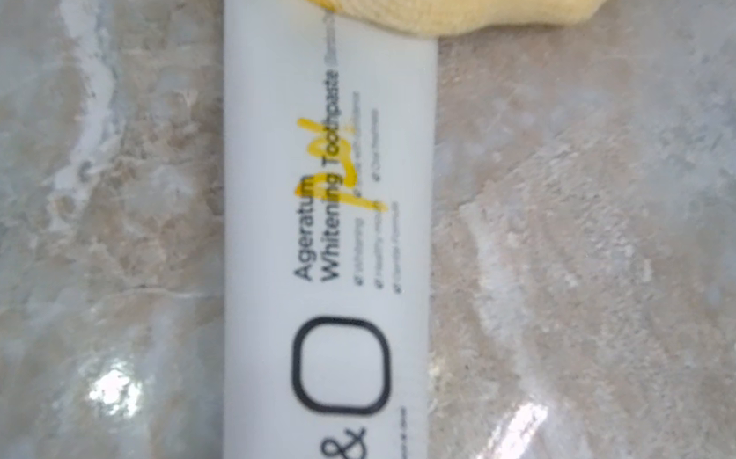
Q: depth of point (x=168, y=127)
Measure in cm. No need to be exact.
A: 12 centimetres
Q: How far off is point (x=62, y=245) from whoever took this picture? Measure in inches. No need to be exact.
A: 4 inches
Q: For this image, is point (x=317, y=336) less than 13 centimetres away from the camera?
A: Yes
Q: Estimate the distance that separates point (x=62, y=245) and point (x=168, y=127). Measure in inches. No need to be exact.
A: 1 inch
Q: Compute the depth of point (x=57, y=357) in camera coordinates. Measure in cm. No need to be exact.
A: 10 centimetres
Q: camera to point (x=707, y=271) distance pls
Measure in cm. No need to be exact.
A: 14 centimetres
